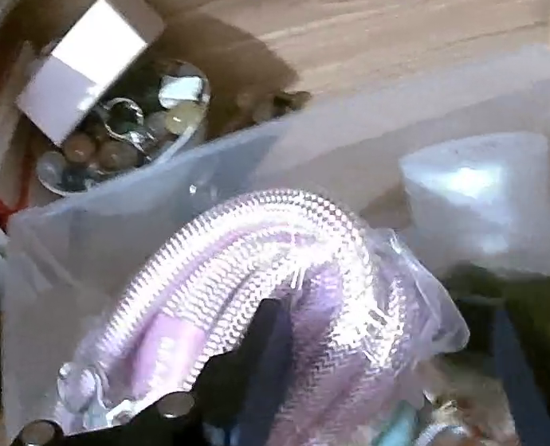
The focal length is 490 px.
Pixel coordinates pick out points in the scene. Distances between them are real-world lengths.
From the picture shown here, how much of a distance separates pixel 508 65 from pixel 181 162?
0.152 m

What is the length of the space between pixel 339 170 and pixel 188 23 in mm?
143

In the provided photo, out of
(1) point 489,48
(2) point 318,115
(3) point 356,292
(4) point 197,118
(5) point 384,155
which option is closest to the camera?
(3) point 356,292

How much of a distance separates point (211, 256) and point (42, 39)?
8.52 inches

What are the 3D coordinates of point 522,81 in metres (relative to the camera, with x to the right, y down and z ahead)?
(0.117, -0.068, 0.207)

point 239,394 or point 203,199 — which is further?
point 203,199

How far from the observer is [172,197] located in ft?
0.668

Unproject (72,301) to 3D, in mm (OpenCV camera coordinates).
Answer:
(-95, 36, 212)

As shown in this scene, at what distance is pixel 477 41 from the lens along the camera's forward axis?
328 mm

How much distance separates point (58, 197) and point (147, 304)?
0.447 feet

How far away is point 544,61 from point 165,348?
0.199 metres

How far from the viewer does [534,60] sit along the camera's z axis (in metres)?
0.198

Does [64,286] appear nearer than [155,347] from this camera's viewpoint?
No

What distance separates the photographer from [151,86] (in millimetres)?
252

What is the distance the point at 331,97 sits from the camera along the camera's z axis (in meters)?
0.335

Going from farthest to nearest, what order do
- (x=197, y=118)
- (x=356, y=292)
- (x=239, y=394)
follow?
(x=197, y=118), (x=356, y=292), (x=239, y=394)

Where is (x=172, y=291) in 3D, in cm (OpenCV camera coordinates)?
(-3.0, 1.9, 13.7)

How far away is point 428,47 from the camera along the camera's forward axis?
12.89 inches

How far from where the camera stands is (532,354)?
83 millimetres

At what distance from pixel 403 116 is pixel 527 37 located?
19.7 cm

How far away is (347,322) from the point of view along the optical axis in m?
0.113

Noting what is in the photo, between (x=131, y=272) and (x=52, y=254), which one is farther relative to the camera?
(x=131, y=272)

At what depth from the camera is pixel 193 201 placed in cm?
20.9
